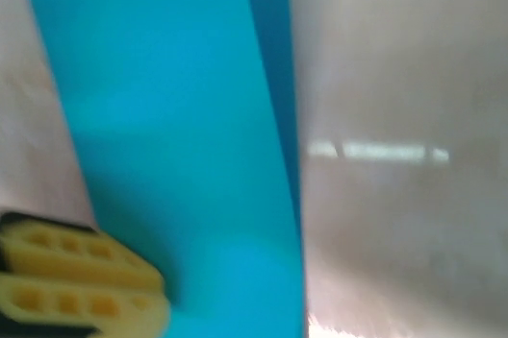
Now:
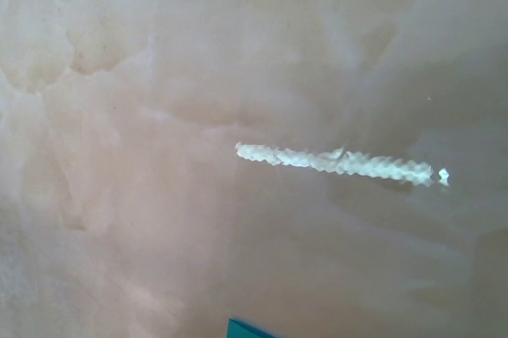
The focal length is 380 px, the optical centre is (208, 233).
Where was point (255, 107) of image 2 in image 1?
out of view
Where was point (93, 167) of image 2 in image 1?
out of view
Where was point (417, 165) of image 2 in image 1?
out of view
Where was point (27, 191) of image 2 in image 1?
out of view
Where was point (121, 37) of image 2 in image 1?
out of view
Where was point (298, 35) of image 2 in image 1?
out of view
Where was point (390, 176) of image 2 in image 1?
out of view
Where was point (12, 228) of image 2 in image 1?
out of view
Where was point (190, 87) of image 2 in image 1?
out of view
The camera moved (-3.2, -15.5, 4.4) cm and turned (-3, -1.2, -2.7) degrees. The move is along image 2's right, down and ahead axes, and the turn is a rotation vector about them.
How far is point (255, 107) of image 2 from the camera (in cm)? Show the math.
Match in image 1: out of view, so can't triangulate
Estimated depth ~ 7.0 cm
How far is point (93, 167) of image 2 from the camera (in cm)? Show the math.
Match in image 1: out of view, so can't triangulate
Estimated depth ~ 10.2 cm
